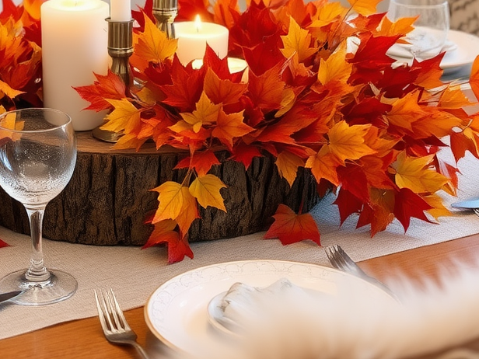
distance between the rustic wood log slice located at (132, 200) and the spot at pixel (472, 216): 1.4 feet
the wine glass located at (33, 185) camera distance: 5.8 feet
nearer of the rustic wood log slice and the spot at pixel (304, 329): the spot at pixel (304, 329)
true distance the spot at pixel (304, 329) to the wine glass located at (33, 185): 1.7 feet
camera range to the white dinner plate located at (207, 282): 5.9 feet
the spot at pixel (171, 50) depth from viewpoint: 6.4 feet
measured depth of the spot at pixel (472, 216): 6.6 feet
